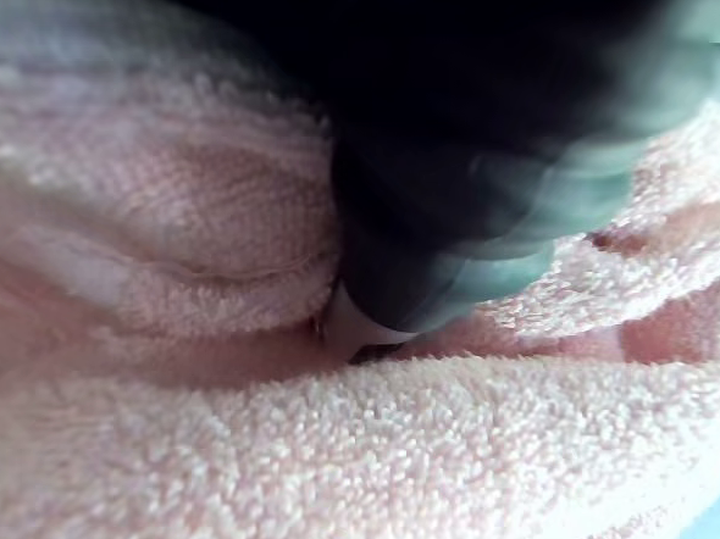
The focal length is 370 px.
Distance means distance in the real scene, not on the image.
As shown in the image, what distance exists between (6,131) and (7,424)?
2.54 inches

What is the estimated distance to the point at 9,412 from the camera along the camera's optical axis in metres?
0.08

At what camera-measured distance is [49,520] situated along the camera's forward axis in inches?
2.76

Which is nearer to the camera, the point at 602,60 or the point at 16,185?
the point at 602,60

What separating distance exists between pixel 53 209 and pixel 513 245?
0.325 ft

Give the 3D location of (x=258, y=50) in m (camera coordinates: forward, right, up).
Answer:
(0.081, -0.022, 0.047)

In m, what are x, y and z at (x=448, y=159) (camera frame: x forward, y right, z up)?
(0.066, 0.016, 0.019)

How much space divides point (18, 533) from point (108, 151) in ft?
0.26

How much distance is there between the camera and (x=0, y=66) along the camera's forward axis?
0.07 metres

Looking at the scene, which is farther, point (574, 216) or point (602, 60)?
point (574, 216)

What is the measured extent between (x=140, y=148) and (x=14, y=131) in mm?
23

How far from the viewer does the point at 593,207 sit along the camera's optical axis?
71 millimetres

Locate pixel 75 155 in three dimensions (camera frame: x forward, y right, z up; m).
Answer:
(0.078, -0.060, 0.024)

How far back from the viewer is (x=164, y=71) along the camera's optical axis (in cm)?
7.7

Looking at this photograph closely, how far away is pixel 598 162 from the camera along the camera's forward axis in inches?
2.48

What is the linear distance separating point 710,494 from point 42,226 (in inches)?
6.24

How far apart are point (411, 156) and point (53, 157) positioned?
0.242 feet

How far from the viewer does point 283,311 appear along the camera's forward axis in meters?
0.07

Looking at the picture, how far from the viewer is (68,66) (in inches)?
2.91

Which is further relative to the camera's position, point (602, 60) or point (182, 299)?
point (182, 299)

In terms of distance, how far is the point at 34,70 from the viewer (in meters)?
0.07
